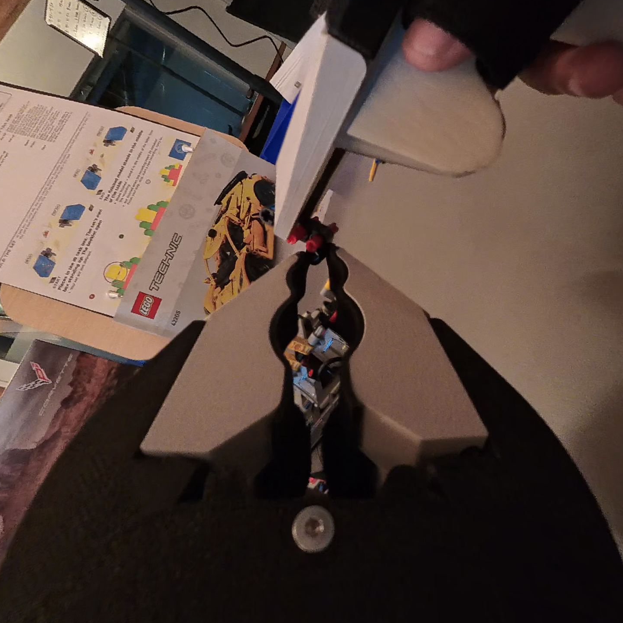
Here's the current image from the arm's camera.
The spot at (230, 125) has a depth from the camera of 395.3 centimeters.
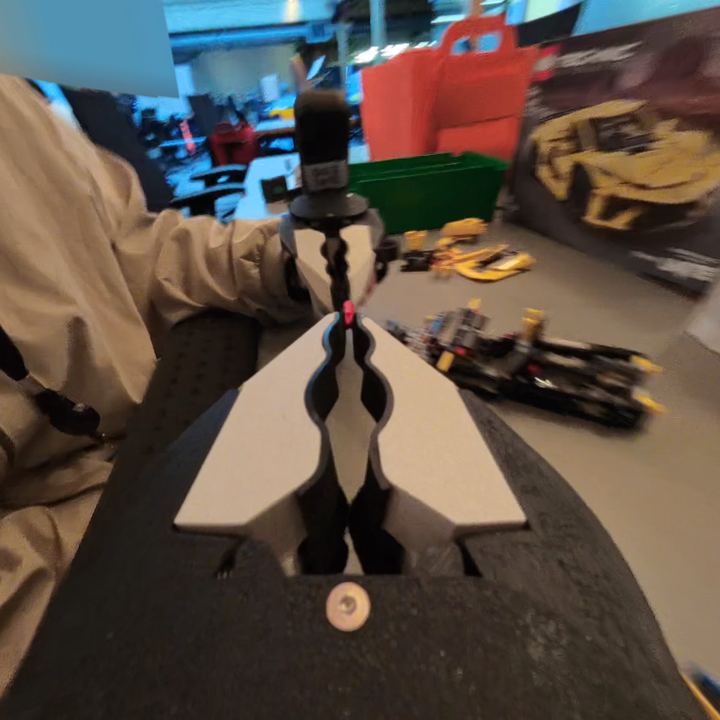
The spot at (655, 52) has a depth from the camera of 41.5 centimeters.
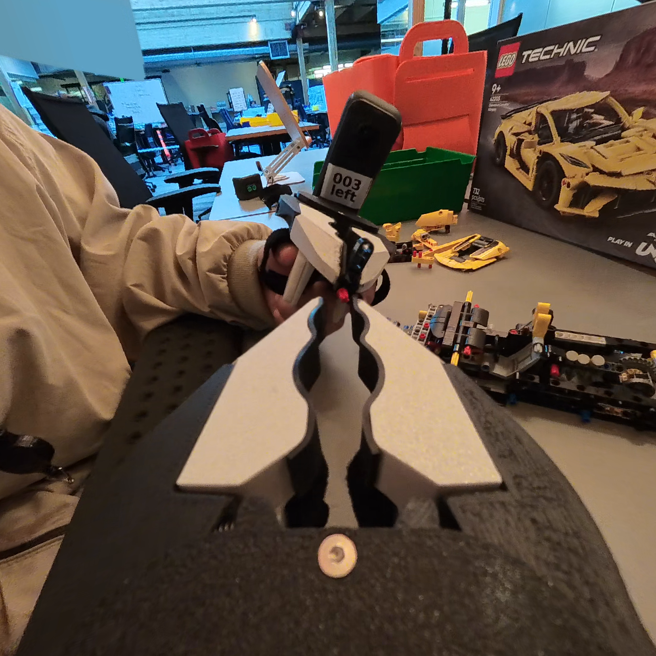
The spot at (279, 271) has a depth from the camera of 24.9 centimeters.
